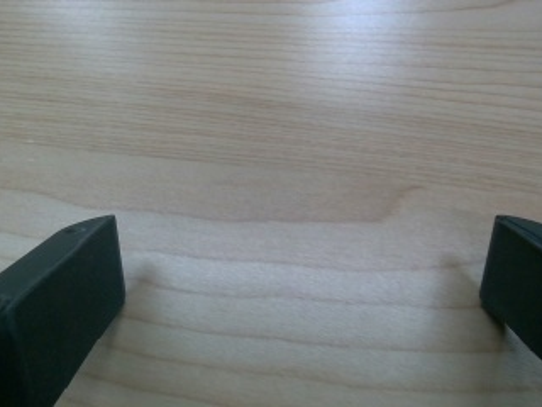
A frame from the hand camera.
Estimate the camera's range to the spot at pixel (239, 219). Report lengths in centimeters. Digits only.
10.6
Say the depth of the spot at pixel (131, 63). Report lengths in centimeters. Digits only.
13.5
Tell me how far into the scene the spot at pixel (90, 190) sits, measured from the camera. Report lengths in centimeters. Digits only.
11.1
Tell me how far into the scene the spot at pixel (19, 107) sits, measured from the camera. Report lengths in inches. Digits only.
5.0
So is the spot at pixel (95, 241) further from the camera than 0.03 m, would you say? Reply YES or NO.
YES.
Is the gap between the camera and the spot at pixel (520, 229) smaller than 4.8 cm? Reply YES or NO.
NO.
